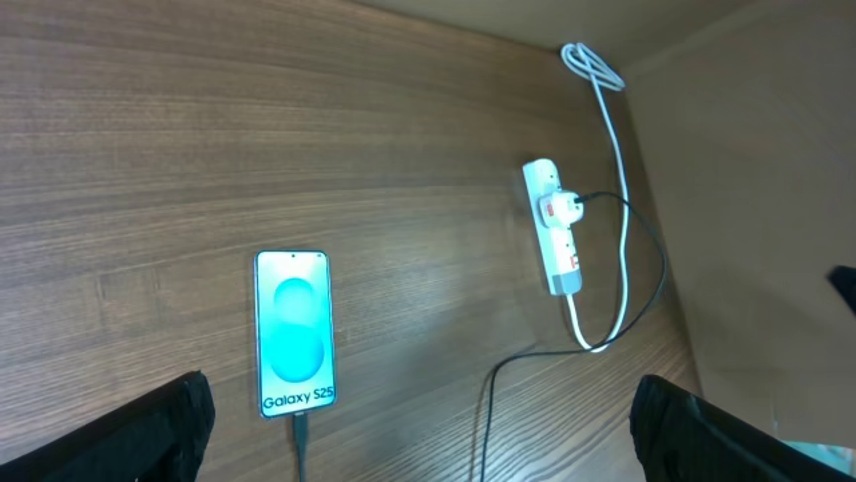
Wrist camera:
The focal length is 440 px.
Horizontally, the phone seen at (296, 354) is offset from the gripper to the left.
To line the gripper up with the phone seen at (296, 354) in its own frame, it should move 12.0 cm to the left and 19.0 cm down.
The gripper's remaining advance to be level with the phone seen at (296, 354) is 23.5 cm.
